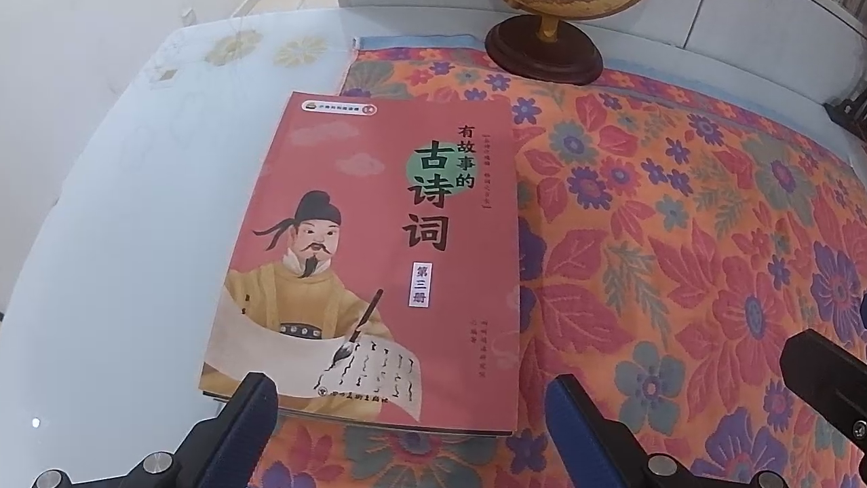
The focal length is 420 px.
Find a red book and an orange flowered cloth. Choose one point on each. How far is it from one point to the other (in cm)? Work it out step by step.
Red book: at (368, 288), depth ≈ 22.6 cm
Orange flowered cloth: at (688, 230), depth ≈ 29.6 cm
Offset across the image ≈ 26.3 cm
Depth offset = 29.6 − 22.6 = 7.0 cm
Straight-line distance = √(offset across the image² + depth offset²) = √(26.3² + 7.0²) = 27.2 cm
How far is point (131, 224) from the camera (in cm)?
34.8
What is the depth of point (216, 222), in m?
0.34
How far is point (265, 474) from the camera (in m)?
0.23
